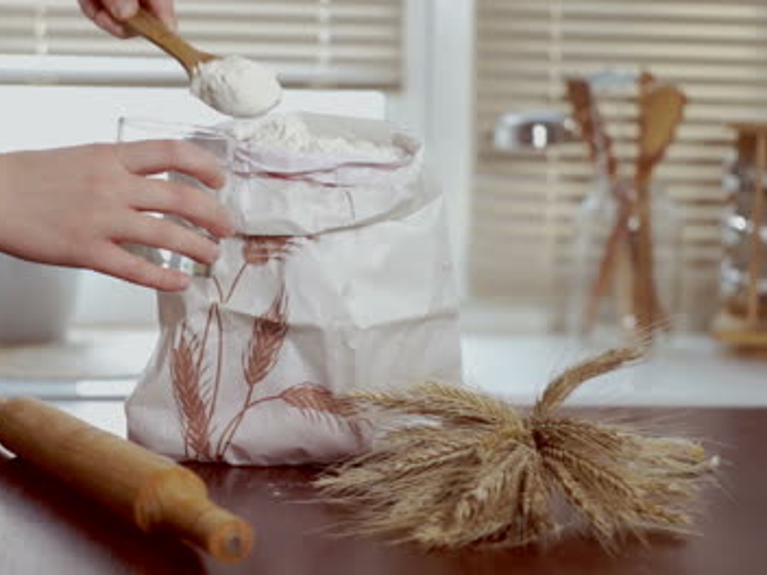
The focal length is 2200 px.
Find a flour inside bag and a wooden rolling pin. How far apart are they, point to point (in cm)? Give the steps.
Flour inside bag: at (306, 297), depth ≈ 139.9 cm
Wooden rolling pin: at (116, 473), depth ≈ 129.9 cm
Offset across the image ≈ 15.0 cm
Depth offset = 139.9 - 129.9 = 10.0 cm
Total distance = sqrt(offset across the image^2 + depth offset^2) = sqrt(15.0^2 + 10.0^2) = 18.0 cm
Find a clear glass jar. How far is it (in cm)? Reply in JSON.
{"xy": [617, 290], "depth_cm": 267.4}
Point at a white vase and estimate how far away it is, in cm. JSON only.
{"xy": [22, 299], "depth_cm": 257.5}
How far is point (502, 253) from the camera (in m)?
2.881
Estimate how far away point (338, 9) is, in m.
2.822
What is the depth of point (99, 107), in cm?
280.4
